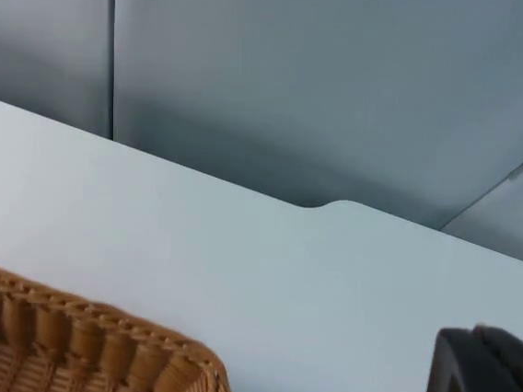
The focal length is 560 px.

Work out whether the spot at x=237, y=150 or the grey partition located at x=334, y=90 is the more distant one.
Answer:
the spot at x=237, y=150
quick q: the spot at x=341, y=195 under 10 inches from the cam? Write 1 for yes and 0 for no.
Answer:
0
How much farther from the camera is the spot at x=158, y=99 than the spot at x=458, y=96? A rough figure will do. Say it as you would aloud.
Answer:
four inches
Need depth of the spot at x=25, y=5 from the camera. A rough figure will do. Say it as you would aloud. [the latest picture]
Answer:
twenty inches
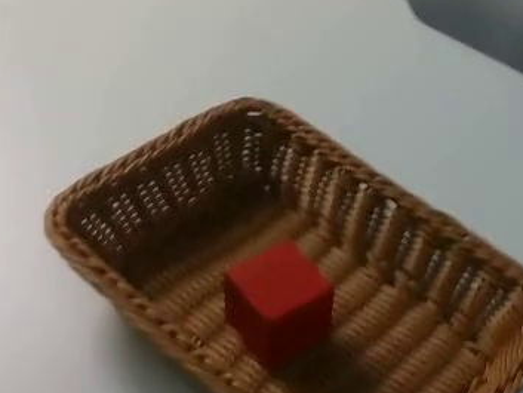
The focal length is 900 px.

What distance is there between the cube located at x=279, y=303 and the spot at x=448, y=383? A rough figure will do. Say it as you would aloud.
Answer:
five inches
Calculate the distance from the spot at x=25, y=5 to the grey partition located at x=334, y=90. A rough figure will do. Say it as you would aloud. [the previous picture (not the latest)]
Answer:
eleven inches
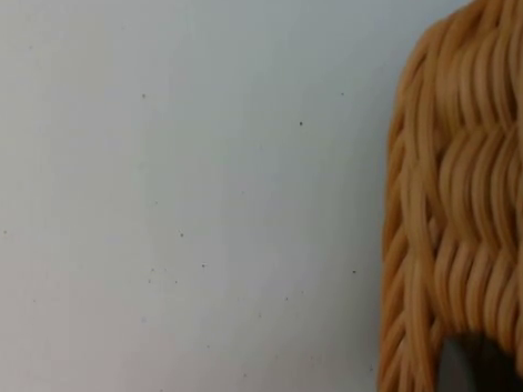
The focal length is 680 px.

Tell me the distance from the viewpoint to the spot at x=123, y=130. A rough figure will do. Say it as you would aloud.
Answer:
eight inches
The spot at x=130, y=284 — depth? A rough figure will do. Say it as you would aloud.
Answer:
eight inches
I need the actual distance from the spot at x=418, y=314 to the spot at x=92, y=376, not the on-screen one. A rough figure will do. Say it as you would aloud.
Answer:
four inches
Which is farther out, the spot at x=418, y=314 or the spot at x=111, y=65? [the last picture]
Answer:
the spot at x=111, y=65
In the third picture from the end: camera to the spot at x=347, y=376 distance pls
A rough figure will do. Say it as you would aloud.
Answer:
twenty inches
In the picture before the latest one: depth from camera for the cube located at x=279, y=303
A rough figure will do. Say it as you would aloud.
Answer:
twenty-one inches
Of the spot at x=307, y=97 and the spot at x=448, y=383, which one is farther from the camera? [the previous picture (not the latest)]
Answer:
the spot at x=307, y=97
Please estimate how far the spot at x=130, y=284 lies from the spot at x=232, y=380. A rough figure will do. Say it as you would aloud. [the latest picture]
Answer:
two inches
